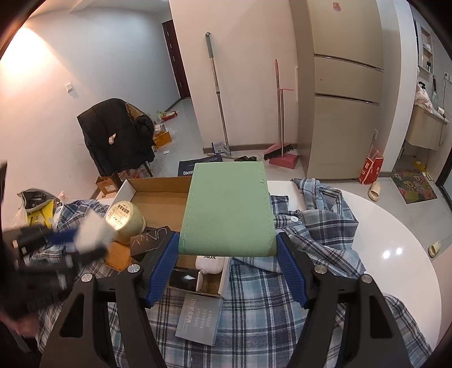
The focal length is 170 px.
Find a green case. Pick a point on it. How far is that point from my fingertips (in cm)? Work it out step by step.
Where the fingertips would meet: pixel (226, 237), depth ≈ 12.9 cm
Green case: pixel (228, 217), depth ≈ 13.0 cm
Forward = object depth - fingertip depth = 13.0 - 12.9 = 0.1 cm
Right of the fingertips ≈ 0.1 cm
Down from the fingertips ≈ -1.5 cm
Distance = sqrt(forward^2 + right^2 + down^2) = sqrt(0.1^2 + 0.1^2 + (-1.5)^2) = 1.5 cm
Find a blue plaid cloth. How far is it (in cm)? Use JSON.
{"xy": [261, 322], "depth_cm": 16.3}
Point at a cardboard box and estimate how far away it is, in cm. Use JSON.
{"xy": [106, 184], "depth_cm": 152.7}
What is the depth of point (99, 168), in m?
1.290
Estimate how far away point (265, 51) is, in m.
1.021
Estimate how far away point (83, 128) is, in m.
1.004
